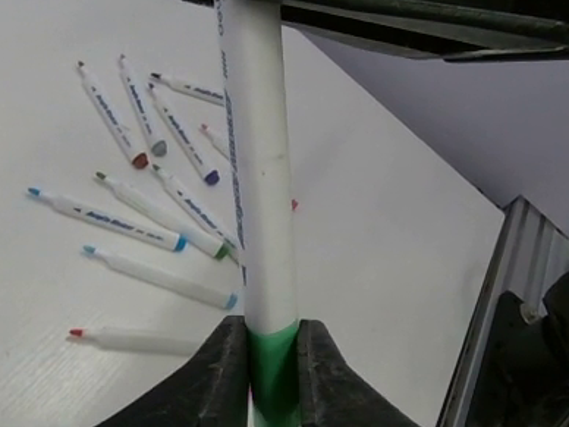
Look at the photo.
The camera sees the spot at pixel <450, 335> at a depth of 527 mm.
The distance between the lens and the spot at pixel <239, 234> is 120 mm.
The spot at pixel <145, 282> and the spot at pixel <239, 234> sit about 293 mm from each other.
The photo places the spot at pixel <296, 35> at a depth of 718 mm.
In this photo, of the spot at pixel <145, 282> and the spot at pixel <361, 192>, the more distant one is the spot at pixel <361, 192>.
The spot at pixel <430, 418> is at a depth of 451 mm.
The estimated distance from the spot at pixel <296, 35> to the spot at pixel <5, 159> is 418 mm.
